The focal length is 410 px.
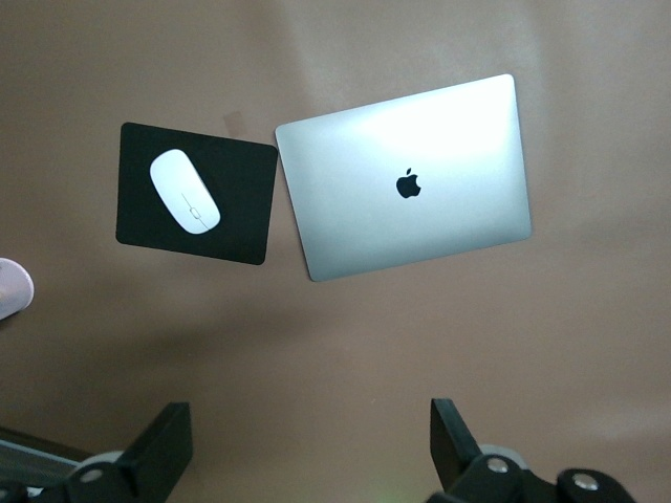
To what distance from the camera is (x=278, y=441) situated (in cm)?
62.4

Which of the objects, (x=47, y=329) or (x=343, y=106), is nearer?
(x=343, y=106)

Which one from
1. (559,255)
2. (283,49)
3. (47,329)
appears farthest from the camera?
(47,329)

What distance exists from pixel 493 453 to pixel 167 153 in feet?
1.702

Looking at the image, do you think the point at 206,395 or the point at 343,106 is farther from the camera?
the point at 206,395

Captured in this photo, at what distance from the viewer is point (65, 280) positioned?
22.47 inches

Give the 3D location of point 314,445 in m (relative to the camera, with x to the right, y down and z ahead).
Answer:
(-0.038, 0.293, 0.625)

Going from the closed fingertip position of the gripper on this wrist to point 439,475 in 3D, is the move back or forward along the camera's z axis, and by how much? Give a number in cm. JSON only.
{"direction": "back", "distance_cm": 2.9}

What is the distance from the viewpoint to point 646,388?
0.595 metres

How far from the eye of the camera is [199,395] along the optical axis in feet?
1.996

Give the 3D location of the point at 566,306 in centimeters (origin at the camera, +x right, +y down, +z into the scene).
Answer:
(32.1, 7.1, 56.8)

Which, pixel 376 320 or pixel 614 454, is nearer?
pixel 376 320

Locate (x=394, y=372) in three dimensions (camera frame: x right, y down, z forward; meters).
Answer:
(0.082, 0.171, 0.595)

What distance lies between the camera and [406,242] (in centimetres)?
54.3

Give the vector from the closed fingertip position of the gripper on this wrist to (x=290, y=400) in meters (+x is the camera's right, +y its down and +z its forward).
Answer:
(-0.061, 0.155, 0.444)

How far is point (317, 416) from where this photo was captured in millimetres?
613

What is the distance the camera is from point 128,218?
548 mm

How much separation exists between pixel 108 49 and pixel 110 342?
1.302 ft

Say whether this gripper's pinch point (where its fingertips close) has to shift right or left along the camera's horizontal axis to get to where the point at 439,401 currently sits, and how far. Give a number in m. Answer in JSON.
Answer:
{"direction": "right", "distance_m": 0.046}

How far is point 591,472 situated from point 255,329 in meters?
0.522

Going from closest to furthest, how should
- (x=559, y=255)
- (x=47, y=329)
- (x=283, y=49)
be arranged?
(x=283, y=49) → (x=559, y=255) → (x=47, y=329)

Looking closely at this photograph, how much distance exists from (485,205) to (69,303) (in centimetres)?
59.6

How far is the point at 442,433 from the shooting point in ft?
0.427

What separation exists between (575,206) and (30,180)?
2.388 feet

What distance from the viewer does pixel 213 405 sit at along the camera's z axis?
0.611 metres

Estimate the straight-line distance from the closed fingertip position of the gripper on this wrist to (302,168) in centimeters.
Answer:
40.0

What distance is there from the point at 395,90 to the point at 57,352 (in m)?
0.608
